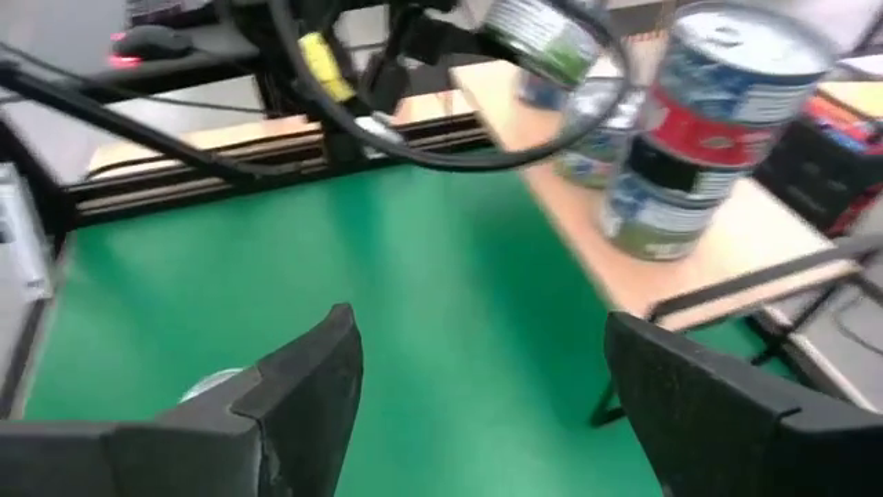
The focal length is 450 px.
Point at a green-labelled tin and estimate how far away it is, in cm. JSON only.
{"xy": [651, 227], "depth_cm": 32.1}
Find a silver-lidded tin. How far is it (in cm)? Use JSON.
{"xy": [589, 159], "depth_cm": 38.1}
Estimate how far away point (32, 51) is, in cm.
71.0
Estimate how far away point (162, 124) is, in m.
0.720
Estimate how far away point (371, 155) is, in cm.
64.3
